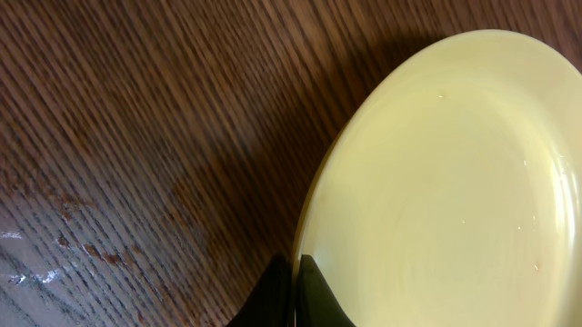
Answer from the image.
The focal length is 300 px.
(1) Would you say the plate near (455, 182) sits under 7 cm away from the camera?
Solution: no
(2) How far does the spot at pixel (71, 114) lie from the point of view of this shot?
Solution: Roughly 10.7 cm from the viewpoint.
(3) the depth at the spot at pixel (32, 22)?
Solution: It's about 10.1 cm away.
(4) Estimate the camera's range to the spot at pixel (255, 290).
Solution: It's about 7.0 cm away.
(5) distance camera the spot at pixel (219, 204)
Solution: Close to 12.4 cm.
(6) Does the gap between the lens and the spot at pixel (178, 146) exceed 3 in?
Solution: yes
